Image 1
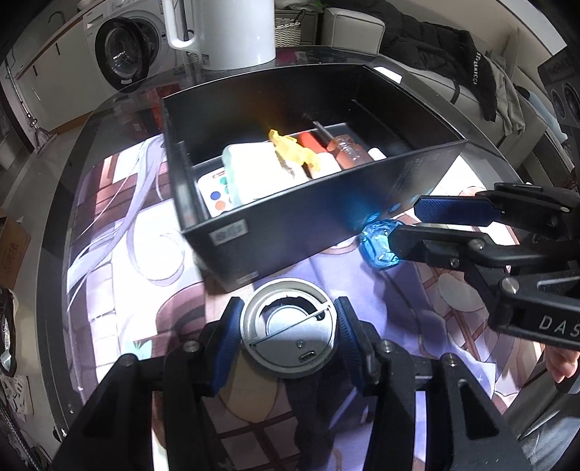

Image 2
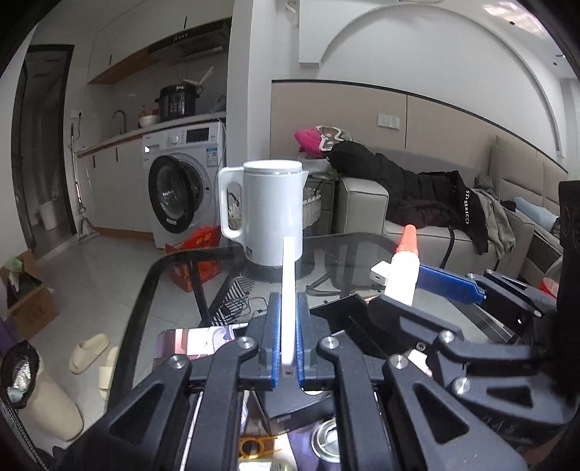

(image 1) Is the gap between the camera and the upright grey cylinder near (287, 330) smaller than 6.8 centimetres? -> no
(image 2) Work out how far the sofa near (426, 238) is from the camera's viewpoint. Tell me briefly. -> Estimated at 91.2 centimetres.
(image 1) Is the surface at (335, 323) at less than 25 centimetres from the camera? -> yes
